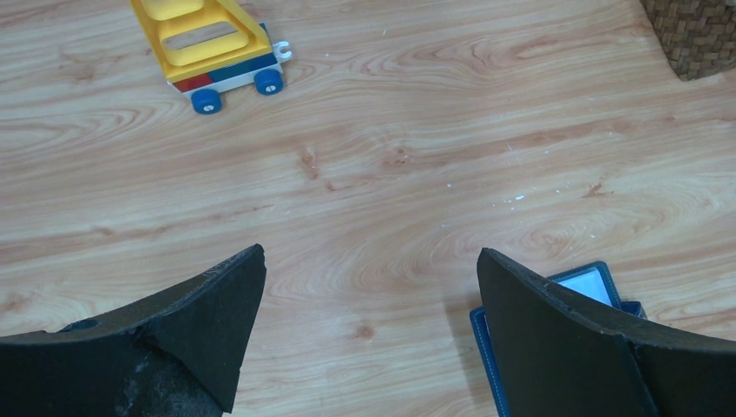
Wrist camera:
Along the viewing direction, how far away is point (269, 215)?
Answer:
The depth is 36.6 centimetres.
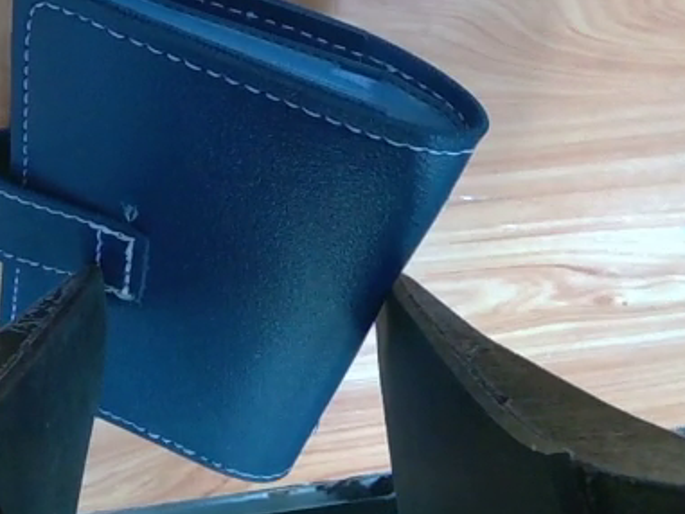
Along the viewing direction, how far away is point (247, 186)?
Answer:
The depth is 12.3 centimetres.
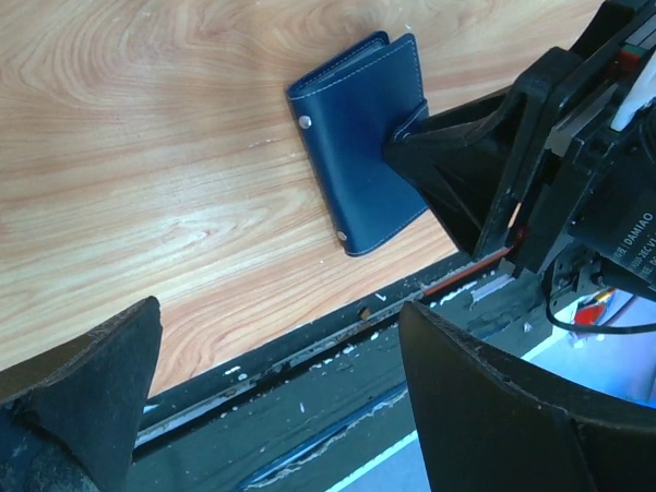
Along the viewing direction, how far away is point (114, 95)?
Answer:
The depth is 18.9 centimetres.
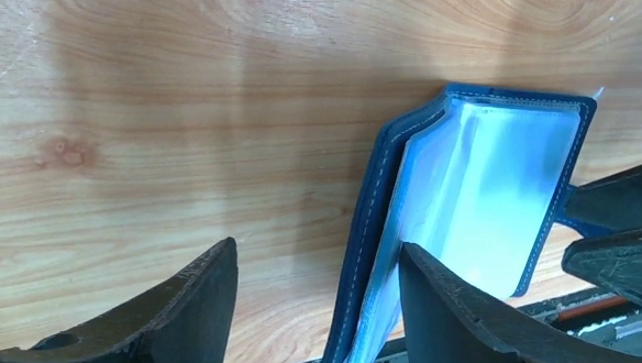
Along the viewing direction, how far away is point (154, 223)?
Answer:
The depth is 16.5 centimetres.
